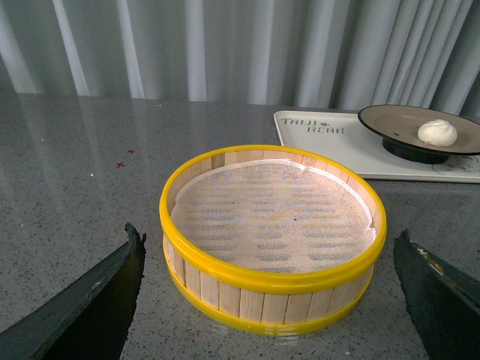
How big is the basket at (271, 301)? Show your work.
Physical size: about 19.9 cm
Opposite edges: (159, 202), (372, 273)
Size in the image = sqrt((372 - 159)^2 + (273 - 202)^2) = 225 px
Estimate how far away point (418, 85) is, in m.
0.717
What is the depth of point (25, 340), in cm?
5.8
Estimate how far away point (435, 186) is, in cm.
45.8
